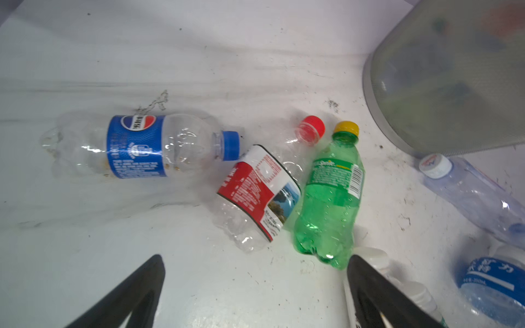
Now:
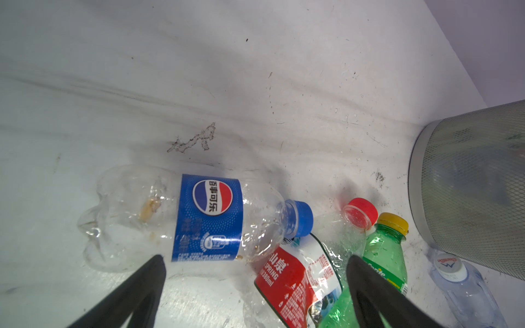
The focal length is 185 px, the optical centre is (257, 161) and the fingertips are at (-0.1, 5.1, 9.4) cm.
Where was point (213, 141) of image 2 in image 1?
[168, 103]
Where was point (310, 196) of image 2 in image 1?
[263, 129]
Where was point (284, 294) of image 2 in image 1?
[235, 186]
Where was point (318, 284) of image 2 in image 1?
[270, 180]
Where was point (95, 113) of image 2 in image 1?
[77, 101]
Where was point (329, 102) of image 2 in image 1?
[263, 55]
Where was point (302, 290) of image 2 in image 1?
[250, 181]
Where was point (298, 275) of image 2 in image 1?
[245, 171]
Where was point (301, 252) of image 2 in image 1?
[247, 157]
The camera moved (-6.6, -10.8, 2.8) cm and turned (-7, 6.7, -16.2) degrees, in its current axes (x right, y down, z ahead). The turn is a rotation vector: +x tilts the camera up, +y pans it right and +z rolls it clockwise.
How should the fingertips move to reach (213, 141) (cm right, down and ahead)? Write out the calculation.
Same point in image 1: (168, 103)
Lens distortion: small
Corrected for the turn = (168, 103) rotated by (7, -6.7, 16.2) degrees = (160, 43)
Parallax in y = 43 - 141 = -98 px
Pixels from centre = 43 - 161 = -118 px
Depth = (focal length * move down - pixels from centre * move ahead) / parallax = (185 * (-10.8) - (-118) * 2.8) / (-98) = (-1998 - (-330.4)) / (-98) = -1667.6 / (-98) = 17.0 cm
Right of the camera = (x - centre x) * depth / focal length = (213 - 257) * 17.0 / 185 = -4.0 cm
Down from the camera = (y - centre y) * depth / focal length = (141 - 161) * 17.0 / 185 = -1.8 cm
Offset = (right, down, depth) - fingertips = (-4.0, -1.8, 17.0) - (-0.1, 5.1, 9.4) = (-3.9, -6.9, 7.6) cm
Would closing now pinch that exact spot? no
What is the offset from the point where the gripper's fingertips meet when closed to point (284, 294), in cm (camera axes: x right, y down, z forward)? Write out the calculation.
Same point in image 1: (235, 186)
Lens distortion: small
Corrected for the turn = (235, 186) rotated by (7, -6.7, 16.2) degrees = (210, 154)
Parallax in y = 154 - 294 = -140 px
Pixels from centre = 154 - 161 = -7 px
Depth = (focal length * move down - pixels from centre * move ahead) / parallax = (185 * (-10.8) - (-7) * 2.8) / (-140) = (-1998 - (-19.6)) / (-140) = -1978.4 / (-140) = 14.1 cm
Right of the camera ~ 2.1 cm
Down from the camera ~ 9.5 cm
Offset = (right, down, depth) - fingertips = (2.1, 9.5, 14.1) - (-0.1, 5.1, 9.4) = (2.2, 4.4, 4.7) cm
Would closing now pinch that exact spot? no
